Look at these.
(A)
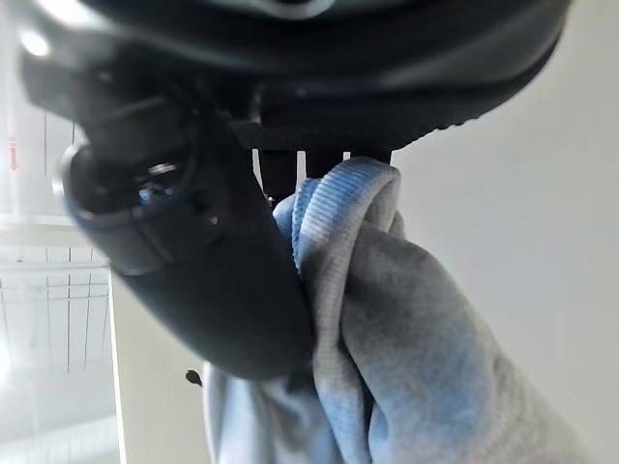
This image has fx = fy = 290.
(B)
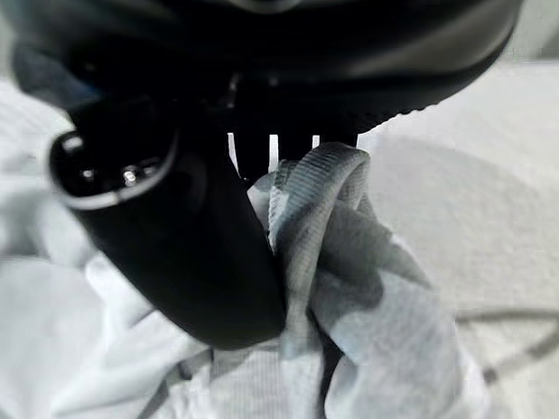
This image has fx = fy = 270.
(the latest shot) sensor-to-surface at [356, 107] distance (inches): 3
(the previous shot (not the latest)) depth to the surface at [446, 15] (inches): 2
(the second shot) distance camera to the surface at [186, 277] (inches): 3
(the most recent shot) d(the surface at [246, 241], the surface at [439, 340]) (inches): 2
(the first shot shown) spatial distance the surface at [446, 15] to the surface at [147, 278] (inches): 3
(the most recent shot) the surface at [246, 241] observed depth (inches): 3
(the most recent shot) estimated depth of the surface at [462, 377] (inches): 3
